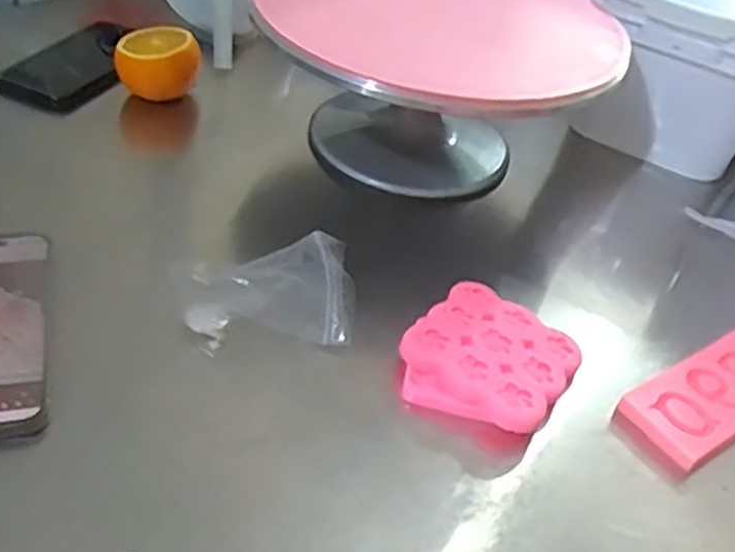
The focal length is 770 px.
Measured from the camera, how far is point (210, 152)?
2.602 feet

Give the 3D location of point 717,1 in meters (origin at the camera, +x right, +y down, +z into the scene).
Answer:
(0.309, -0.243, 0.700)

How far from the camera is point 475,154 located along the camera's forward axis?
664mm

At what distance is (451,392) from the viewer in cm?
46.5

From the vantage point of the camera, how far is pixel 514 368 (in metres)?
0.481

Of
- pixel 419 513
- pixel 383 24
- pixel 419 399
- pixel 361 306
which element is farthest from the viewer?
pixel 361 306

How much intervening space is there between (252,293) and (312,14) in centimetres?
23.8

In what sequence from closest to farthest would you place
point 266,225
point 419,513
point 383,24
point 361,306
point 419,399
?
point 419,513 < point 419,399 < point 383,24 < point 266,225 < point 361,306

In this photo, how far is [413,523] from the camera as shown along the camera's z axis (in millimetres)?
421

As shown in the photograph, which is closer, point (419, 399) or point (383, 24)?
point (419, 399)

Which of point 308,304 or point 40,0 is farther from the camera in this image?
point 40,0

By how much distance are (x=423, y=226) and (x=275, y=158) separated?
0.584 feet

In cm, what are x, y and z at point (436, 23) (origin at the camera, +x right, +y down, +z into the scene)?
(5.8, -21.6, 65.9)

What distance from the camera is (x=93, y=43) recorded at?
0.802m

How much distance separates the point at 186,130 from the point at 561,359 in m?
0.455

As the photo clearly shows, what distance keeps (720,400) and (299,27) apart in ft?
1.246

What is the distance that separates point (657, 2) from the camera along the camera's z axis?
2.126 feet

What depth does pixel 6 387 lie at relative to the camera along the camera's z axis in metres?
0.426

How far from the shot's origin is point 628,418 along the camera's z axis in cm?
47.7

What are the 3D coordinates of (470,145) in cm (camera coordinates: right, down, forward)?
(8.8, -11.3, 67.0)

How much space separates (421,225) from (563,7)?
237mm

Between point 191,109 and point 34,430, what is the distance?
1.336ft

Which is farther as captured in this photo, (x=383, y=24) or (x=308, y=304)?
(x=383, y=24)
